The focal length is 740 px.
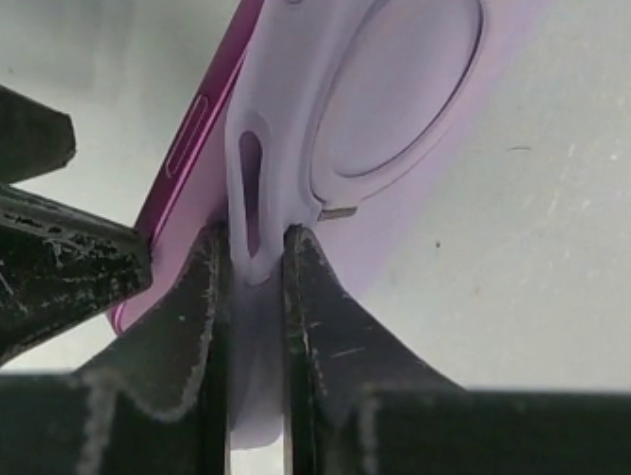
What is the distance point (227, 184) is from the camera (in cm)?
12.6

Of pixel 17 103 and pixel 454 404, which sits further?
pixel 17 103

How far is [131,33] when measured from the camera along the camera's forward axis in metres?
0.19

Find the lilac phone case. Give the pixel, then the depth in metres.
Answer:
(410, 61), 0.151 metres

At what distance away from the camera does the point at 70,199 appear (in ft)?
0.69

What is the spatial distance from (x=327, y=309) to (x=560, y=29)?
10.9 centimetres

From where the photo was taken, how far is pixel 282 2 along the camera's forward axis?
0.11 m

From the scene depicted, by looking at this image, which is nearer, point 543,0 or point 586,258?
point 543,0

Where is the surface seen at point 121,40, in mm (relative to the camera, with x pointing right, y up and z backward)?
(-52, 53, -191)

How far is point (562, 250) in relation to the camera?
194 mm

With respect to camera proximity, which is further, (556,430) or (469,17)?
(469,17)

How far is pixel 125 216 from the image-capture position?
8.29 inches

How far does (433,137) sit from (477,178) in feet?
0.08

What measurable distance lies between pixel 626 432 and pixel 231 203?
0.10m

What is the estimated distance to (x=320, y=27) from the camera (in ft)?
0.39

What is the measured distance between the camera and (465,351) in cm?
20.9

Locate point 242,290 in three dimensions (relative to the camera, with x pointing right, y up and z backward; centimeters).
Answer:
(-1.1, -0.7, -10.8)

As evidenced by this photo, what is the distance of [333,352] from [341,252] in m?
0.09
